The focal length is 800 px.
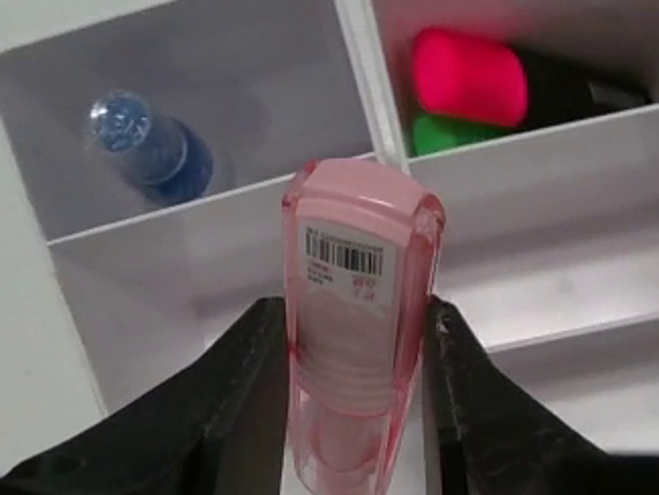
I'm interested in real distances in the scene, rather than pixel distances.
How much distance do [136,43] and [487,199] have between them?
115 mm

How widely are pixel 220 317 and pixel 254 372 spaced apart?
0.22 meters

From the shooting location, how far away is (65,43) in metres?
0.21

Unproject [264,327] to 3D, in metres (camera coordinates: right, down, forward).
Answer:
(-0.010, 0.012, 0.126)

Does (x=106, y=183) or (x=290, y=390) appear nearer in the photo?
(x=290, y=390)

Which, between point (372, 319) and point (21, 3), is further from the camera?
point (21, 3)

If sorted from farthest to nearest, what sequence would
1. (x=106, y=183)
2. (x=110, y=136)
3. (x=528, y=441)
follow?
1. (x=106, y=183)
2. (x=110, y=136)
3. (x=528, y=441)

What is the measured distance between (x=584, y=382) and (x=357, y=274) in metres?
0.19

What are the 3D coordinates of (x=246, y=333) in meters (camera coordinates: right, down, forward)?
(-0.013, 0.013, 0.124)

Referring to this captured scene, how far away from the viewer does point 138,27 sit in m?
0.21

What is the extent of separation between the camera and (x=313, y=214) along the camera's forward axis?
0.13m

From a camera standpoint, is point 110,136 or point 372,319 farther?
point 110,136

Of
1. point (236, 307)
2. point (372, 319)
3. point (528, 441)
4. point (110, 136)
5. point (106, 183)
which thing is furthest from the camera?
point (236, 307)

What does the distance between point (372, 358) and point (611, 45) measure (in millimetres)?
167

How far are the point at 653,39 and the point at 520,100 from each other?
53 mm

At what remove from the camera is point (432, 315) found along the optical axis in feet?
0.43

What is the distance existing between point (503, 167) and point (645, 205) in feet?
0.34

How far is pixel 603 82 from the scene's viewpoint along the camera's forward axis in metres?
0.27

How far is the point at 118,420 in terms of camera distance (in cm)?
9.1

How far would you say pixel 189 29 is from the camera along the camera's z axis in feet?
0.71

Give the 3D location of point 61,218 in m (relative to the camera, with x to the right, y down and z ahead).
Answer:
(-0.073, -0.008, 0.225)

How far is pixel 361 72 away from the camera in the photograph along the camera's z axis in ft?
0.67

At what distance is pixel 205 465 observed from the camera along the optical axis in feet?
0.26
